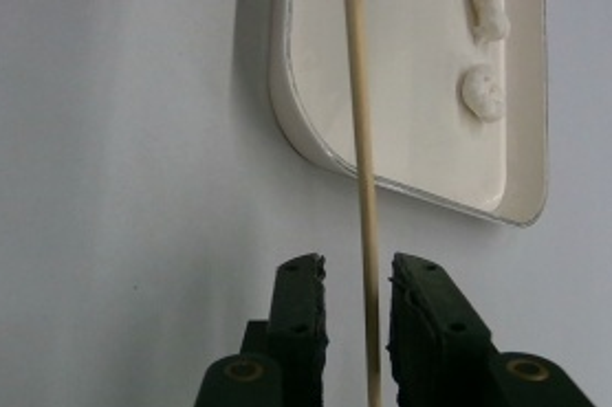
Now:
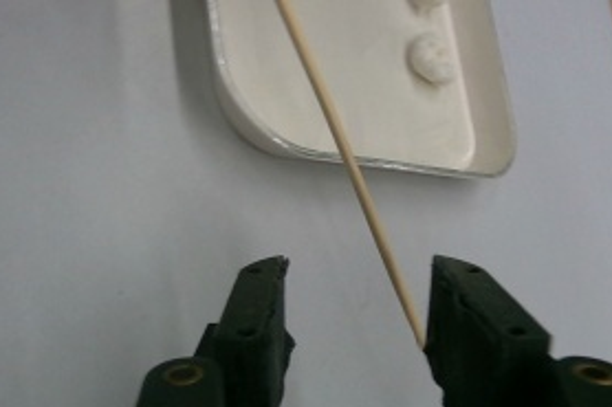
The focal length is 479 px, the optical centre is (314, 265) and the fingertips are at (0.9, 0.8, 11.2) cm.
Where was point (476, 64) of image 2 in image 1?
[520, 107]
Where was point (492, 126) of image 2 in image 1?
[525, 173]
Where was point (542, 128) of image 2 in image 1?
[567, 183]
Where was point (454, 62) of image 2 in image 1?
[502, 101]
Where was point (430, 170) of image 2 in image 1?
[461, 207]
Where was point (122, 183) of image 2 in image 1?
[157, 168]
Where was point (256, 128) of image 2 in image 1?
[309, 135]
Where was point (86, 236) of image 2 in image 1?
[111, 221]
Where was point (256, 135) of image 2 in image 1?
[306, 141]
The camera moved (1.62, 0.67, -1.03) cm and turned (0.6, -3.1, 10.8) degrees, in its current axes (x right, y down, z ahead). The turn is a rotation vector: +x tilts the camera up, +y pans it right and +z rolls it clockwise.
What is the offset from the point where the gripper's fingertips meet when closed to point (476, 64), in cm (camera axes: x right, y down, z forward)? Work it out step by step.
Match in image 1: (520, 107)
Lens distortion: small
Without the rotation = (520, 107) rotated by (-0.6, 3.1, -10.8) degrees = (517, 70)
Disparity in x = 517 - 476 = 41 px
Pixels from centre = 517 - 314 = 203 px
Depth = (focal length · move right - pixels from centre · move ahead) / disparity = (479 · 1.62 - 203 · (-1.03)) / 41 = (775.98 - (-209.09)) / 41 = 985.07 / 41 = 24.0 cm
Right of the camera = (x - centre x) · depth / focal length = (476 - 314) · 24.0 / 479 = 8.1 cm
Down from the camera = (y - centre y) · depth / focal length = (64 - 265) · 24.0 / 479 = -10.1 cm
From the fingertips = (right, down, depth) - fingertips = (8.1, -10.1, 24.0) - (0.9, 0.8, 11.2) = (7.2, -10.9, 12.8) cm
Between the fingers? no
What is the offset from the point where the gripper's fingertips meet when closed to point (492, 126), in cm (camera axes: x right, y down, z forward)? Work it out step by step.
Match in image 1: (525, 173)
Lens distortion: small
Without the rotation = (525, 173) rotated by (-0.6, 3.1, -10.8) degrees = (535, 135)
Disparity in x = 535 - 492 = 43 px
Pixels from centre = 535 - 314 = 221 px
Depth = (focal length · move right - pixels from centre · move ahead) / disparity = (479 · 1.62 - 221 · (-1.03)) / 43 = (775.98 - (-227.63)) / 43 = 1003.61 / 43 = 23.3 cm
Right of the camera = (x - centre x) · depth / focal length = (492 - 314) · 23.3 / 479 = 8.7 cm
Down from the camera = (y - centre y) · depth / focal length = (126 - 265) · 23.3 / 479 = -6.8 cm
From the fingertips = (right, down, depth) - fingertips = (8.7, -6.8, 23.3) - (0.9, 0.8, 11.2) = (7.8, -7.6, 12.1) cm
Between the fingers? no
